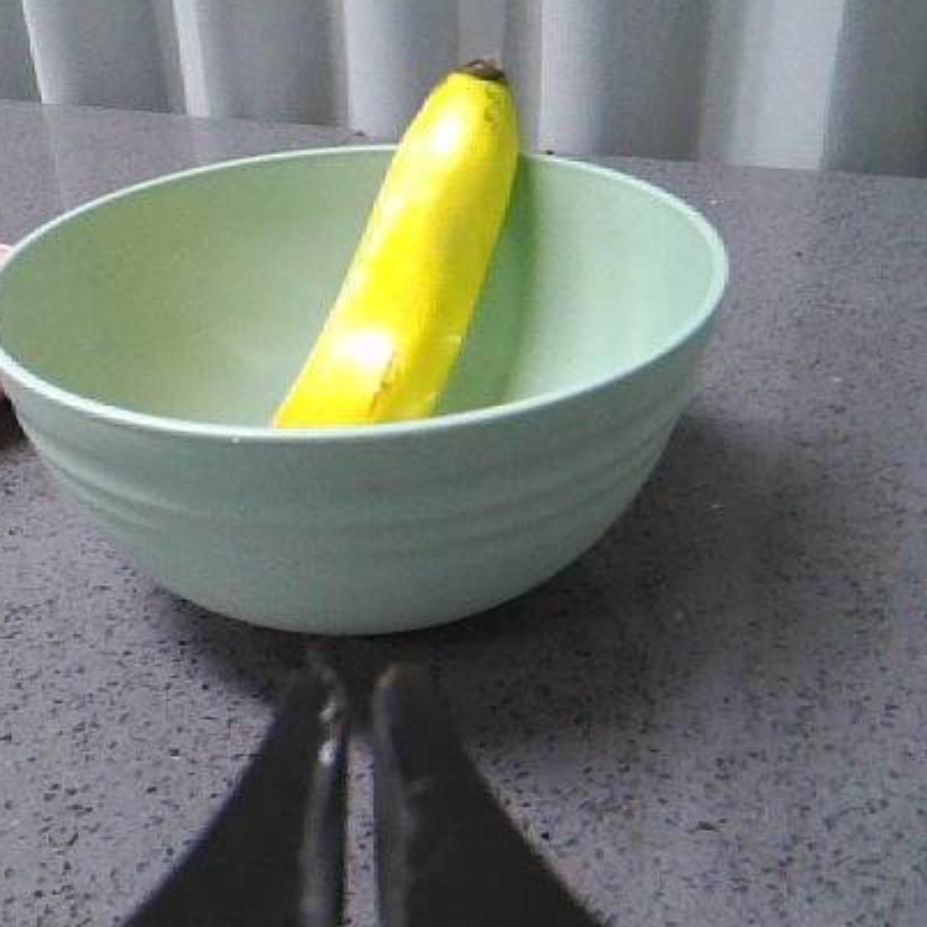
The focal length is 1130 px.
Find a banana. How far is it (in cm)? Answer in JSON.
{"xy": [379, 360], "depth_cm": 33.4}
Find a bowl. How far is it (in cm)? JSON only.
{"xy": [148, 326], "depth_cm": 37.3}
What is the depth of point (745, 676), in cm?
29.1
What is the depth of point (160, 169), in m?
0.712
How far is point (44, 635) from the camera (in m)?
0.323
